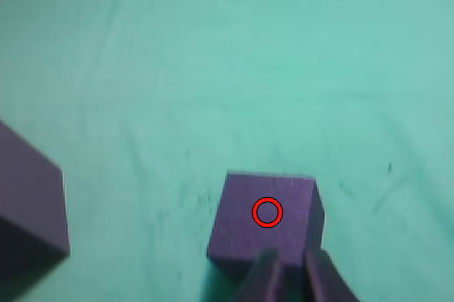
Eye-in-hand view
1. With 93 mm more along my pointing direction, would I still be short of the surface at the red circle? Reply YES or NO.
YES.
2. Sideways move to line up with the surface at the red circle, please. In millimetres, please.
About 10 mm left, I think.
